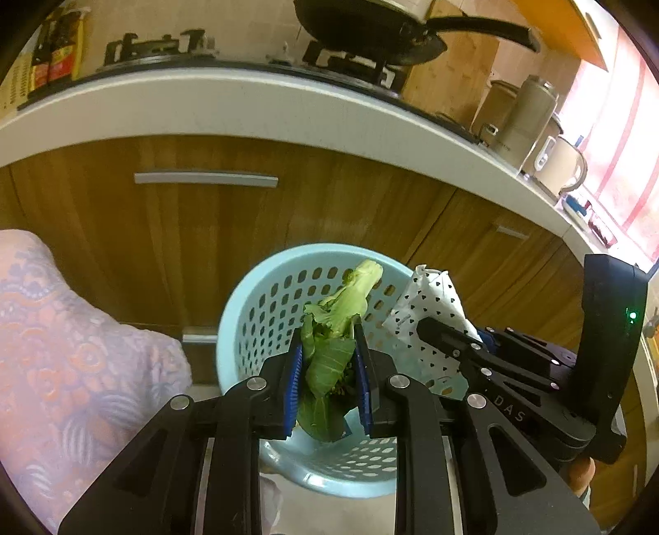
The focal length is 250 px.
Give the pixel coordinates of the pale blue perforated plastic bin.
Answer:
[247, 321]

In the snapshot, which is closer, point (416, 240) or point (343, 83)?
point (343, 83)

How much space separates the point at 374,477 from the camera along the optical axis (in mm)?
157

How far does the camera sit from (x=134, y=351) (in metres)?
0.133

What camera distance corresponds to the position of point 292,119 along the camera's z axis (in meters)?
0.177

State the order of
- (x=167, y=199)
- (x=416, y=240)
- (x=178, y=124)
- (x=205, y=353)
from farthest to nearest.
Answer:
(x=205, y=353) → (x=416, y=240) → (x=167, y=199) → (x=178, y=124)

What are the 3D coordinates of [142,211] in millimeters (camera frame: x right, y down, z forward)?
(-202, -65, 214)

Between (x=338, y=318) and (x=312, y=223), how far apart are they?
18.5 centimetres

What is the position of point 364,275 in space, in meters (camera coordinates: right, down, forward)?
(0.021, 0.003, 0.155)

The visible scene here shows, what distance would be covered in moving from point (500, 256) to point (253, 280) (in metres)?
0.494

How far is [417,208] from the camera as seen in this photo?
0.306 metres

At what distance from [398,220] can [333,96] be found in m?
0.187

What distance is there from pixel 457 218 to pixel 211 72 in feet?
1.177

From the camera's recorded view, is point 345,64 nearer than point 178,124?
No

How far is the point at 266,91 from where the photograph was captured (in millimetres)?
153

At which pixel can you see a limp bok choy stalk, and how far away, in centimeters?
(336, 329), 12.0 centimeters

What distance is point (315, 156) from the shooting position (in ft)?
0.731

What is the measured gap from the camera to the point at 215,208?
24.2cm

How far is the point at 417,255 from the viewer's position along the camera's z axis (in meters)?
0.385
